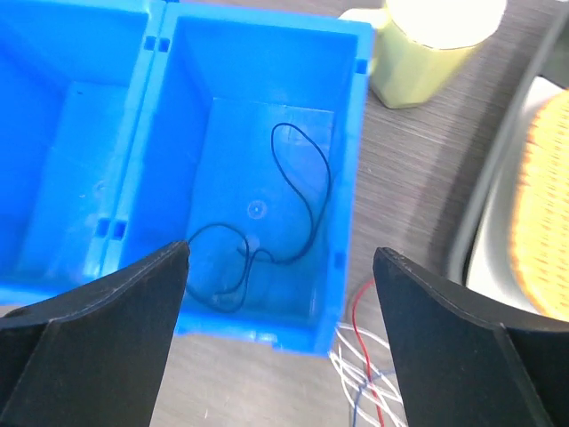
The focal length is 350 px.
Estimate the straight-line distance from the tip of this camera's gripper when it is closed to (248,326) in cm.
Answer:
12.6

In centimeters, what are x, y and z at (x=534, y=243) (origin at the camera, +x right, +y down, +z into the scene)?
(18.1, 2.2, 25.1)

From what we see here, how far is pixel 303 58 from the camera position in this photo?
10.68 inches

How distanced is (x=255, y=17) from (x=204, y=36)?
0.043 meters

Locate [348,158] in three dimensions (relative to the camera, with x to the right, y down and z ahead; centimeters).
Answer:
(4.0, -3.5, 22.4)

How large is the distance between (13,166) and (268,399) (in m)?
0.311

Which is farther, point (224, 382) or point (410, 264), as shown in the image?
point (224, 382)

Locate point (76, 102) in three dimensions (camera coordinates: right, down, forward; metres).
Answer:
(-0.215, -0.113, 0.354)

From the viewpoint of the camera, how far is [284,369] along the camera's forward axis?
0.994 ft

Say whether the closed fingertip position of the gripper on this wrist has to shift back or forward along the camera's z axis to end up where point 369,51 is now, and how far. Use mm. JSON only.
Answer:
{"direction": "forward", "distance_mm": 91}

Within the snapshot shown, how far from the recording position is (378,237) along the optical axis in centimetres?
32.6

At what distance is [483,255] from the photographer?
0.925 ft

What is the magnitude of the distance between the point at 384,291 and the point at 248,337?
0.144 m

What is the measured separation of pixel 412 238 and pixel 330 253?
0.144 m

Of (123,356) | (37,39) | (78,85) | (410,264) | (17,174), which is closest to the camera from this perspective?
(123,356)

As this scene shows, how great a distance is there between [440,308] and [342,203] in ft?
0.445

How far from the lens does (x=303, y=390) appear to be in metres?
0.299

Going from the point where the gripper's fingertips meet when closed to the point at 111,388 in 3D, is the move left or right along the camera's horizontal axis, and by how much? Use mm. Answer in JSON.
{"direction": "left", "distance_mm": 41}

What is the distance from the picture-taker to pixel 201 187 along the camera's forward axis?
0.336 m

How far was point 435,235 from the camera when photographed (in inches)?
12.80

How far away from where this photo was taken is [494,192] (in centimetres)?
28.4

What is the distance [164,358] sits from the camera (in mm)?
124

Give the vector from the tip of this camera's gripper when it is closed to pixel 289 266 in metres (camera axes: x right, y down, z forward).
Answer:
(0.006, 0.031, 0.169)

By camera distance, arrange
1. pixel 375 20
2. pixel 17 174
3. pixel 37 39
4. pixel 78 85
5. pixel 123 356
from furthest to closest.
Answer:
pixel 78 85, pixel 17 174, pixel 37 39, pixel 375 20, pixel 123 356

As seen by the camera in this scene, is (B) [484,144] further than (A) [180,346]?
Yes

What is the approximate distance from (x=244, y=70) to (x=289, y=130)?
0.072 meters
